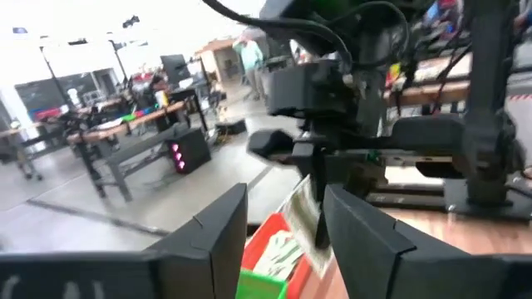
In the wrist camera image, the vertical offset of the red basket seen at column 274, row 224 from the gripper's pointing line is 25.0 cm down.
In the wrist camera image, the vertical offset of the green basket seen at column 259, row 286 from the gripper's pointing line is 26.2 cm down.
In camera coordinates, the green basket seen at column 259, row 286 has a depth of 38.9 cm.
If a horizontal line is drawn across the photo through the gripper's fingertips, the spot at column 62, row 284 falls below it.
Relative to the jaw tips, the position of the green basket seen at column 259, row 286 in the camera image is lower.
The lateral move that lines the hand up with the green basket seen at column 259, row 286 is 2.2 cm left.
